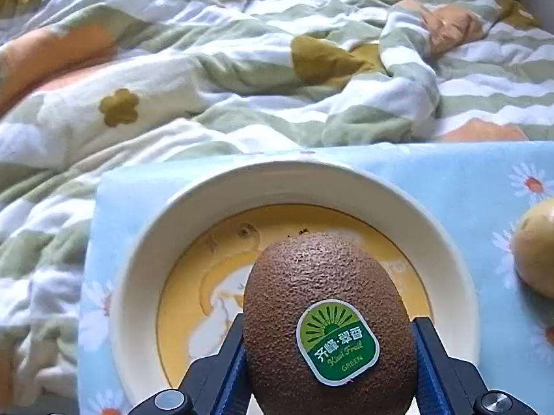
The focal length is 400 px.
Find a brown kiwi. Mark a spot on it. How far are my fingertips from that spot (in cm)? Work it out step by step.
Where the fingertips would meet: at (333, 327), depth ~ 13.1 cm
Brown kiwi: at (329, 339), depth ~ 9.1 cm
Forward = object depth - fingertip depth = 9.1 - 13.1 = -4.0 cm
Right of the fingertips ~ -0.1 cm
Down from the fingertips ~ -0.8 cm
Straight-line distance = sqrt(forward**2 + right**2 + down**2) = sqrt((-4.0)**2 + (-0.1)**2 + (-0.8)**2) = 4.1 cm
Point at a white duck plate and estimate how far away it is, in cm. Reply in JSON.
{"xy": [129, 293], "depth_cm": 19.3}
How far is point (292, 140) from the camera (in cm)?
55.3
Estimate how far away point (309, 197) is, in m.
0.264
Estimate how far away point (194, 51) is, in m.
0.638
